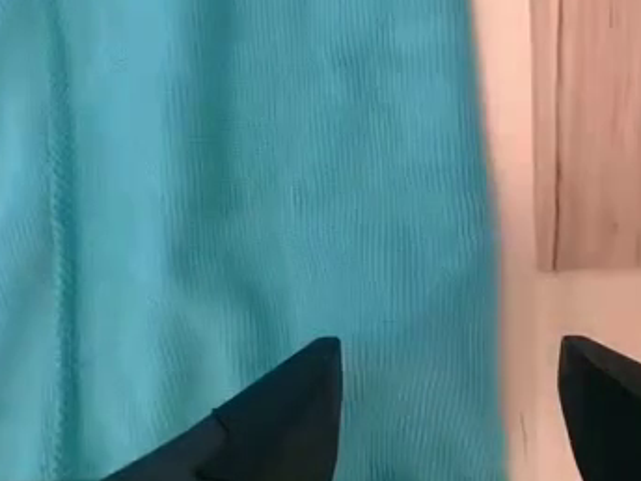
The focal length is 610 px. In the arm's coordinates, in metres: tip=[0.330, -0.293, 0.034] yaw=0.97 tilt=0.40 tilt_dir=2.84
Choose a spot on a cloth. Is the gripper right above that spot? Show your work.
Cloth: at (142, 172)
Where the gripper would land: (462, 349)
Error right in the image ~ -0.080 m
Error up in the image ~ 0.044 m
Image right, in the arm's axes = (cos(yaw), sin(yaw)) = (cos(0.97), sin(0.97)) = (0.565, 0.825)
Image up, in the arm's axes = (-sin(yaw), cos(yaw)) = (-0.825, 0.565)
Move = error right * image right + error up * image up = -0.080 * (0.565, 0.825) + 0.044 * (-0.825, 0.565) = (-0.081, -0.041) m
Goal = tip + move = (0.330, -0.293) + (-0.081, -0.041) = (0.249, -0.334) m
Distance to move = sqrt((-0.081)**2 + (-0.041)**2) = 0.091 m
Lined up (within 0.02 m)? 0.091 >= 0.02, so no
